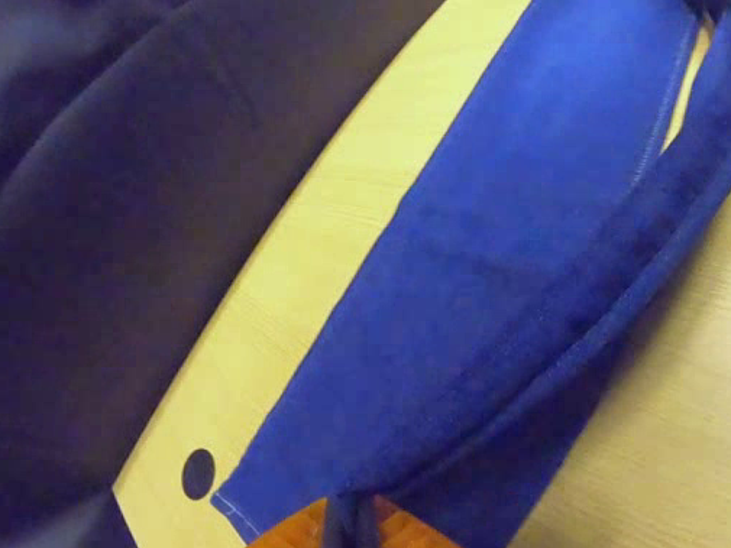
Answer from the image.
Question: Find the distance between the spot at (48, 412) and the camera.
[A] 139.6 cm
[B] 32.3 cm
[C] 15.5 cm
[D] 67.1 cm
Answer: B

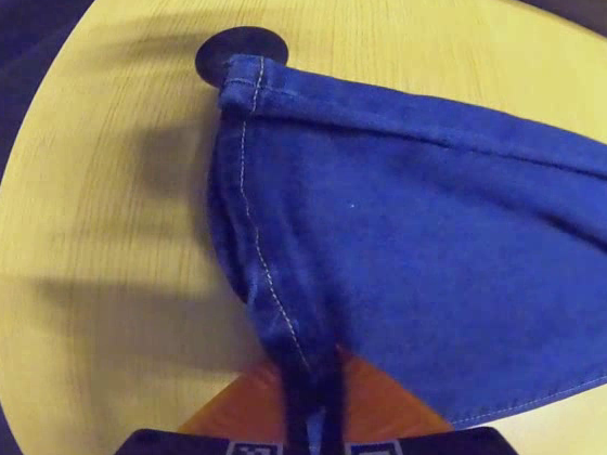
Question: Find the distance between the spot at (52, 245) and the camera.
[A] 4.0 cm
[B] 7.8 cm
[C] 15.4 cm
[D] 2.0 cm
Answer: C

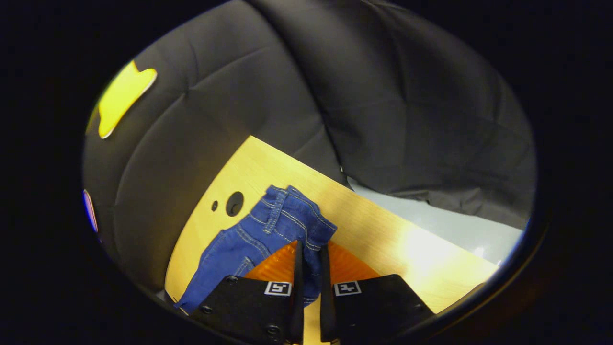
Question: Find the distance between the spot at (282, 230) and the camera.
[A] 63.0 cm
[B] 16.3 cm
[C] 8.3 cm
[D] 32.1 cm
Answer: B

